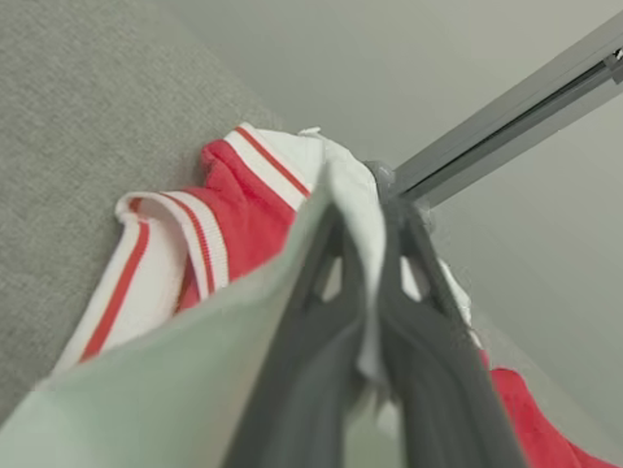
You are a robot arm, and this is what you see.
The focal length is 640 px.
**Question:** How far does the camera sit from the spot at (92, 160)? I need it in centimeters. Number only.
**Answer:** 22.2

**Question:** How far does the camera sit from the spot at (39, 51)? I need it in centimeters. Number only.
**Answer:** 23.1

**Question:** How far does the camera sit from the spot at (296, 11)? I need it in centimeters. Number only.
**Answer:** 59.9

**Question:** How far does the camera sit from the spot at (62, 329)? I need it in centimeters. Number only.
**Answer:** 18.4

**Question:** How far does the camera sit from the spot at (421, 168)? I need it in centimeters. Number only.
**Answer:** 66.9

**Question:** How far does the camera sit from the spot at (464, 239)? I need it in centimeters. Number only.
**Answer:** 71.5

